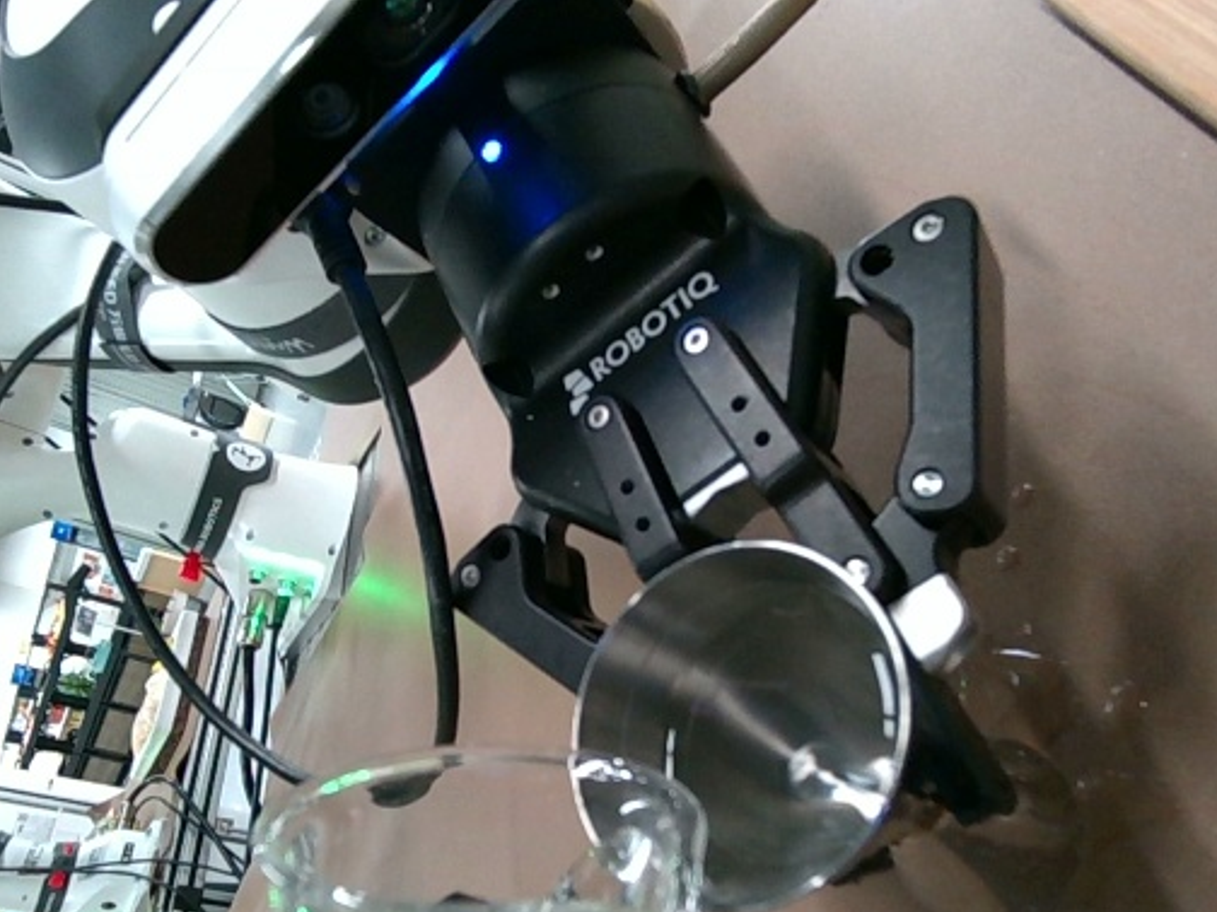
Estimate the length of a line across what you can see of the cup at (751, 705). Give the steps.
Physical size ≈ 5.4 cm
Edges: (652, 580), (865, 848)
Apparent size = √((865 - 652)² + (848 - 580)²) = 342 px
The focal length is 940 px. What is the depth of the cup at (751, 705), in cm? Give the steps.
Depth = focal length · physical size / apparent size = 940 · 5.4 / 342 = 14.8 cm
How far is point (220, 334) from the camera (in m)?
0.39
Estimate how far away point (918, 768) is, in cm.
14.1
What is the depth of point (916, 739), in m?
0.14
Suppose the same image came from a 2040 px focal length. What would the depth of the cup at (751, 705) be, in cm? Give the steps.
Depth = focal length · physical size / apparent size = 2040 · 5.4 / 342 = 32.2 cm
